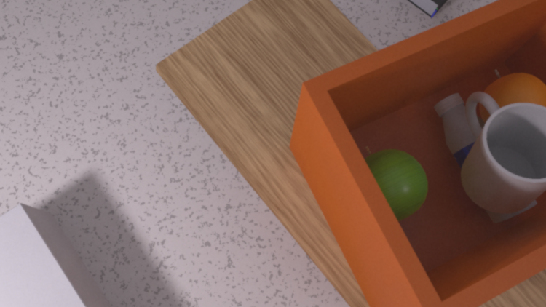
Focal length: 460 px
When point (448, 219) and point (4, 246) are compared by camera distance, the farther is point (448, 219).
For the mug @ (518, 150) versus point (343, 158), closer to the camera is point (343, 158).
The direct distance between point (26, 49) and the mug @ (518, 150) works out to 0.55 metres.
